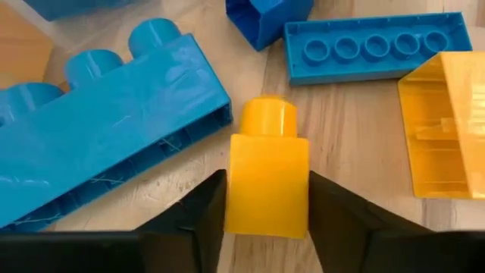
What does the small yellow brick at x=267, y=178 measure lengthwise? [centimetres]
Probably 5.7cm.
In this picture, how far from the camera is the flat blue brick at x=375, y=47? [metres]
About 0.127m.
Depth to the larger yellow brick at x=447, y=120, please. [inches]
Roughly 4.0in from the viewpoint.
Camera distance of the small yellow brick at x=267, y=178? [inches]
3.8in from the camera.
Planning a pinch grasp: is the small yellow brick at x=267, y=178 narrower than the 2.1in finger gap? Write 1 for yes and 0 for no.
1
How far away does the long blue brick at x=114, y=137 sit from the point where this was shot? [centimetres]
9.7cm.
